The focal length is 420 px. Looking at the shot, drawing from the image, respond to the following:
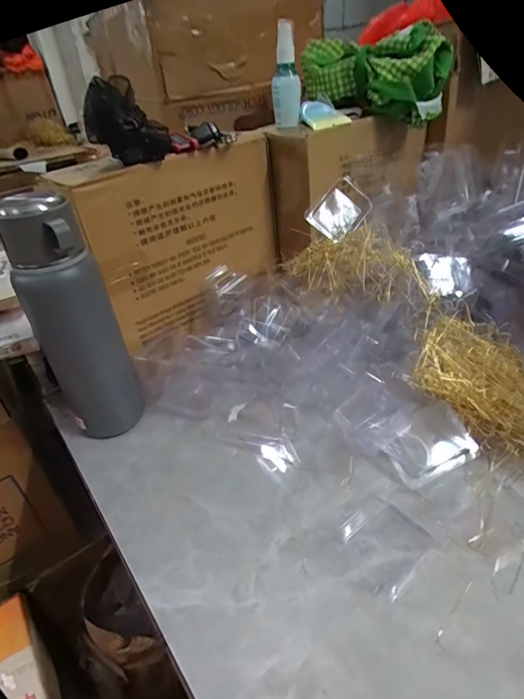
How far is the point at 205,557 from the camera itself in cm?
37.6

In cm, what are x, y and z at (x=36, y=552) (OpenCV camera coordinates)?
(-38.6, 34.7, 71.3)

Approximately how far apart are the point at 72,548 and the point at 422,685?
0.651m

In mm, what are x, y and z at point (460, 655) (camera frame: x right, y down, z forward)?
(141, 219, 297)

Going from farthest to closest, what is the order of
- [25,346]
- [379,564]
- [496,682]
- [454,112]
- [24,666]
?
[454,112]
[24,666]
[25,346]
[379,564]
[496,682]

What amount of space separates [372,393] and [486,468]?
0.131 m

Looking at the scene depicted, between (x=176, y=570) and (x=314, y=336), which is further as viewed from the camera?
(x=314, y=336)

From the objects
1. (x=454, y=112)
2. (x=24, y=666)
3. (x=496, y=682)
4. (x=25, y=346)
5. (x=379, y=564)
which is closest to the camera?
(x=496, y=682)

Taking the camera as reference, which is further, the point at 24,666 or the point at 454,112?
the point at 454,112

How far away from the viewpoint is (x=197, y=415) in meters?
0.520

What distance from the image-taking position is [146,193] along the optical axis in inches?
20.19

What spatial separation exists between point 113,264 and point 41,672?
1.811 feet

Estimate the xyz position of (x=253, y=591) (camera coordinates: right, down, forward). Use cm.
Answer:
(-0.7, 20.2, 34.8)

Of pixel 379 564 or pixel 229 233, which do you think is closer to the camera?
pixel 379 564

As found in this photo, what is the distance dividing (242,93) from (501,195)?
469 millimetres

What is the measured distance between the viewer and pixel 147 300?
55.3 centimetres

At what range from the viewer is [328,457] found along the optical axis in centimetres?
45.0

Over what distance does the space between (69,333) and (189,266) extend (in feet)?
0.611

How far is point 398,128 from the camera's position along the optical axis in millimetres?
647

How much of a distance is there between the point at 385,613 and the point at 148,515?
234mm

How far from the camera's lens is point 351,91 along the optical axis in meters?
0.632

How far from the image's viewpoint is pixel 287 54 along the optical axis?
1.784ft

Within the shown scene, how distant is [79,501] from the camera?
758 mm
